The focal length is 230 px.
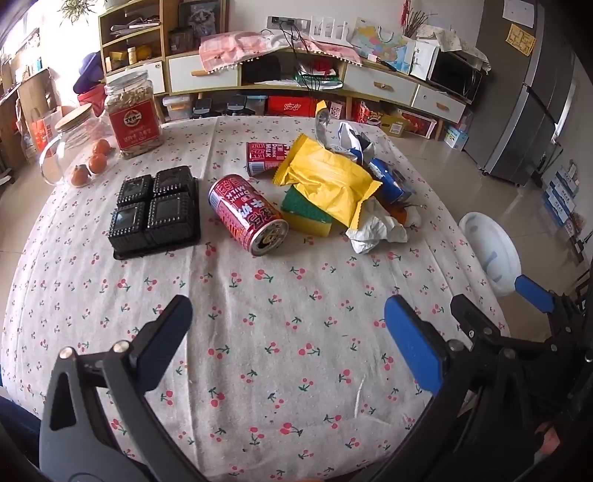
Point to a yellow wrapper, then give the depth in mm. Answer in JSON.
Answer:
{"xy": [324, 181], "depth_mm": 235}

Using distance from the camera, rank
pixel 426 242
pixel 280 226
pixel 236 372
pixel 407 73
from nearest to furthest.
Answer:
1. pixel 236 372
2. pixel 280 226
3. pixel 426 242
4. pixel 407 73

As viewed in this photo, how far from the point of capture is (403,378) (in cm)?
17.2

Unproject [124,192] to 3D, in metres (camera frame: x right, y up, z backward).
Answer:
(-0.218, 0.054, -0.245)

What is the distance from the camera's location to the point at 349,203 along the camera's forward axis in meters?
0.216

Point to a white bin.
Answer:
[489, 252]

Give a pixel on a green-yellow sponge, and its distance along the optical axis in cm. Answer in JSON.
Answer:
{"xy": [305, 214], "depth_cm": 25.5}

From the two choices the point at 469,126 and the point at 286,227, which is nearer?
the point at 286,227

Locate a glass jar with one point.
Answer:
(70, 145)

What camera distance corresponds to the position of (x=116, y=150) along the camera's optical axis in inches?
14.39

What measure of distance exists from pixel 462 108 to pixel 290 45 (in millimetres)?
1223

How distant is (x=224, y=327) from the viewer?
0.198 m

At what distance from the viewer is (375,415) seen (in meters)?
0.150

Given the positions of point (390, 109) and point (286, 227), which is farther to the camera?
point (390, 109)

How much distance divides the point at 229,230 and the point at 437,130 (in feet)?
5.601

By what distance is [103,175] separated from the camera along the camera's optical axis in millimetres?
314

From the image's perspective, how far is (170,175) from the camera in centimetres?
26.9

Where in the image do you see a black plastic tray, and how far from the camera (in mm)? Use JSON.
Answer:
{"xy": [155, 211], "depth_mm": 230}

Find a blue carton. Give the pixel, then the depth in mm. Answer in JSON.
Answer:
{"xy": [388, 180], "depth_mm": 256}

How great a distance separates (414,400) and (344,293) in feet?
0.483

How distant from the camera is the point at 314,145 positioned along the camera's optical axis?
243mm

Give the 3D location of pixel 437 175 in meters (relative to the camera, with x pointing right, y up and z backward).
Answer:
(0.805, 0.305, -0.997)

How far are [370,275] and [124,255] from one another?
29.6cm
